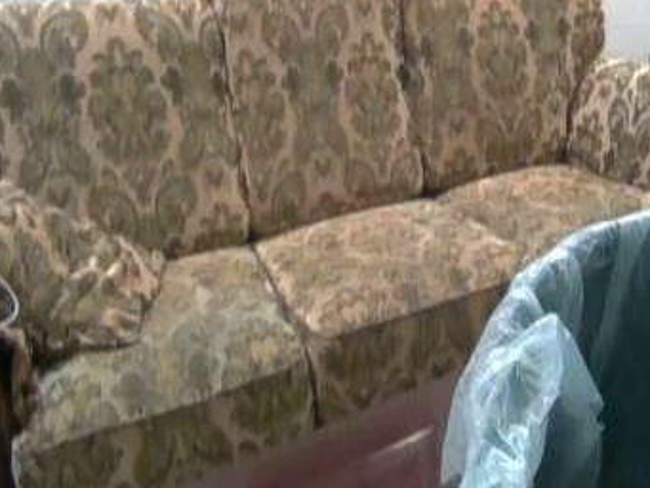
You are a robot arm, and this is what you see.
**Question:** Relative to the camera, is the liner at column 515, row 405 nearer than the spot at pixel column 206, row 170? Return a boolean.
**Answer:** true

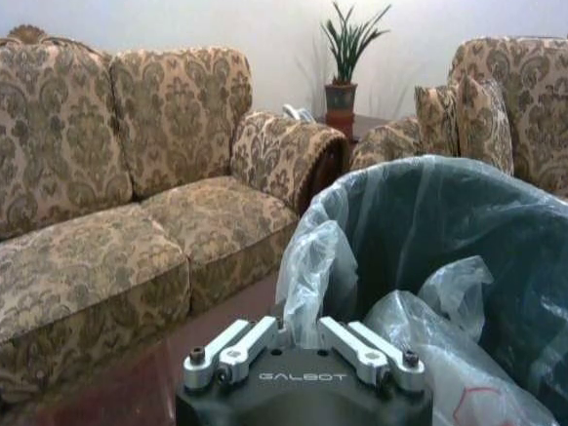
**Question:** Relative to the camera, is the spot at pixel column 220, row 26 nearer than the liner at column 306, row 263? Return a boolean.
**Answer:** false

